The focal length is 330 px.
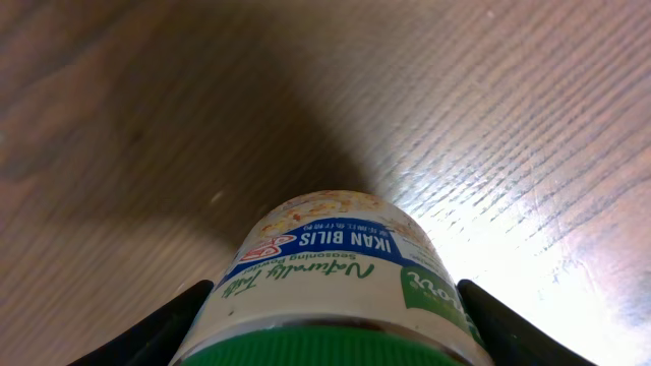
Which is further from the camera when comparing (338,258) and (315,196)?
(315,196)

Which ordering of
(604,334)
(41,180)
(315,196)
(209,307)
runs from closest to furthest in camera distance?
1. (209,307)
2. (315,196)
3. (41,180)
4. (604,334)

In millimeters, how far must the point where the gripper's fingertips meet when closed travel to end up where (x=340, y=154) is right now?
53

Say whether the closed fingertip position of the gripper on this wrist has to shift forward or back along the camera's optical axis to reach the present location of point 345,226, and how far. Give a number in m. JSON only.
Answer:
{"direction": "back", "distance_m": 0.017}

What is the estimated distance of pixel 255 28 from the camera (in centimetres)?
11.1

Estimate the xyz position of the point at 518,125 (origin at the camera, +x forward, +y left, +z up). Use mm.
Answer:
(122, -71, 22)

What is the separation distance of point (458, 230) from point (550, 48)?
0.073 metres

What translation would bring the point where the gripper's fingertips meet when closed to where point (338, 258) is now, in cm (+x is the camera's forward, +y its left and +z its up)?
(-2.9, -0.3, 1.9)

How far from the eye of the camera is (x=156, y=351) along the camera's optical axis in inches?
2.58

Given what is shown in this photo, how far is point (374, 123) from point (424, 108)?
19 mm

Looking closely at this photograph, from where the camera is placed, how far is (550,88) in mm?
118

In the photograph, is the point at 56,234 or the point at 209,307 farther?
the point at 56,234

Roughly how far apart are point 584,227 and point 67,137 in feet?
0.667

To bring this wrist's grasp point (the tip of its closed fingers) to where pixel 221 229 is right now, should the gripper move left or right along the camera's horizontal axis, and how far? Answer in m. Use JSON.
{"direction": "left", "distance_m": 0.041}

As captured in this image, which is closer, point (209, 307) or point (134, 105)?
point (209, 307)

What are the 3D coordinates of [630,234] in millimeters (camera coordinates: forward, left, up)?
(135, -125, -21)

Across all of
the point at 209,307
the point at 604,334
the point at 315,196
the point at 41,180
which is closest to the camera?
the point at 209,307

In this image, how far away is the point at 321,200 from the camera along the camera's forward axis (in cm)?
9.3

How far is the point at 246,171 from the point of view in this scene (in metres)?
0.124

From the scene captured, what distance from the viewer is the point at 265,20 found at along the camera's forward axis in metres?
0.110

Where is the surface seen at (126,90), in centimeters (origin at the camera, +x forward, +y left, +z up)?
(11.5, 7.1, 3.3)

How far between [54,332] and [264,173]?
118mm

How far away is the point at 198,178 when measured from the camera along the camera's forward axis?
0.124 meters

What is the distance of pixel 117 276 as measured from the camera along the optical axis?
0.442 feet

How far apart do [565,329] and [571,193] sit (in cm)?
6.6

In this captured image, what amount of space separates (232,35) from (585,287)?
175 millimetres

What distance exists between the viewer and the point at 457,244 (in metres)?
0.134
